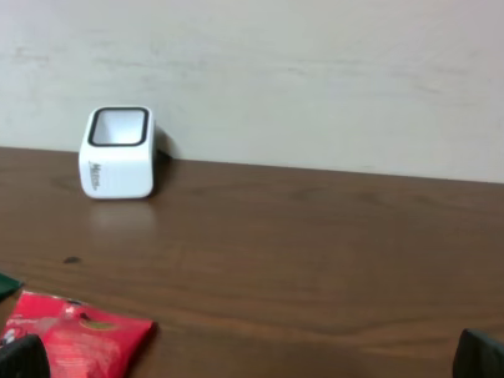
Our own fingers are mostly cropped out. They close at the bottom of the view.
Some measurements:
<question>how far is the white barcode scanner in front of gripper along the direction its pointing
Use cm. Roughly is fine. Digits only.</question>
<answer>40</answer>
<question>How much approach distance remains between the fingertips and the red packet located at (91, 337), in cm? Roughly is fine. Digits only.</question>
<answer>14</answer>
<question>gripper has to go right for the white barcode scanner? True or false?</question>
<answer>false</answer>
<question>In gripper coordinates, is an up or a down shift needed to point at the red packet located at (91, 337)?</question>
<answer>down</answer>
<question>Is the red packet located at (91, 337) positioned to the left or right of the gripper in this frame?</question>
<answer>left</answer>
